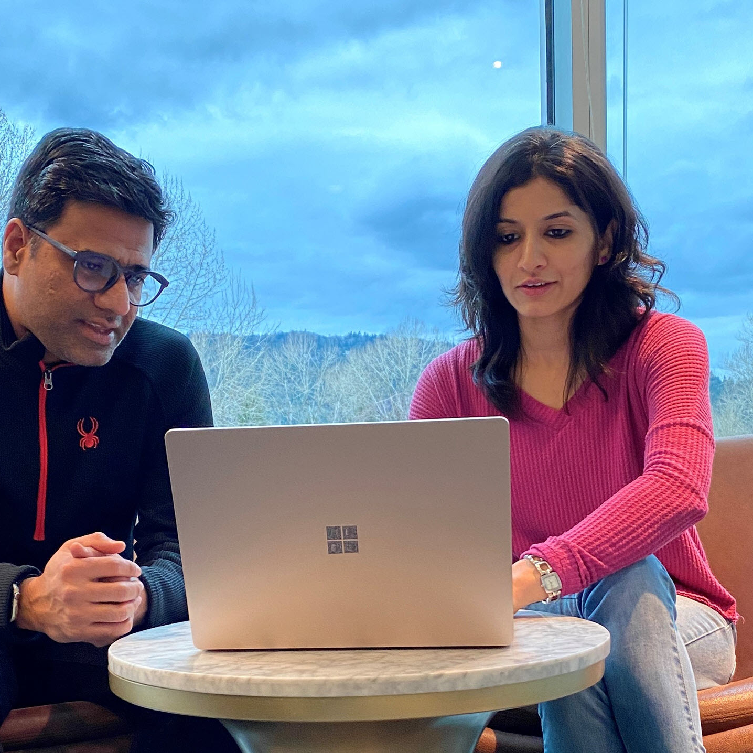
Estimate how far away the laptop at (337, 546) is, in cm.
103.9
